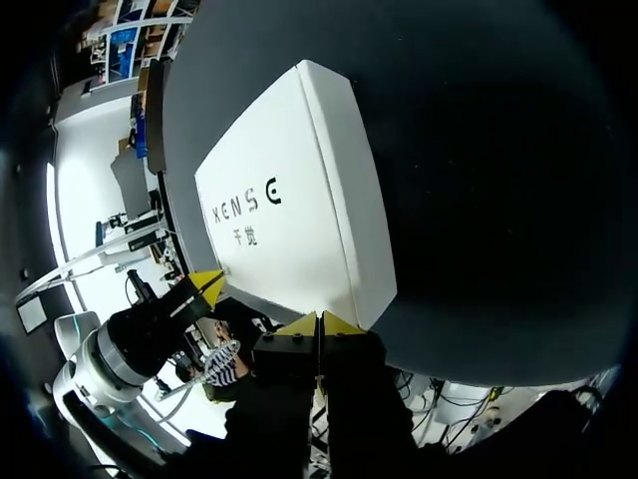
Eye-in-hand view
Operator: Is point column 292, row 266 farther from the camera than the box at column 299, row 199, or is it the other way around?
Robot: Point column 292, row 266.
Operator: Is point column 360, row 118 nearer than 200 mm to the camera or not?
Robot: Yep.
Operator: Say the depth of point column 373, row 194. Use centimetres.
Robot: 10.6 cm.
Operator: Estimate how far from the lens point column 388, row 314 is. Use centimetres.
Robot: 13.4 cm.
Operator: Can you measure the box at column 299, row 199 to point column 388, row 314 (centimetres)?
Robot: 9.8 cm.
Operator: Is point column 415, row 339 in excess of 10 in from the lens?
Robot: Nope.
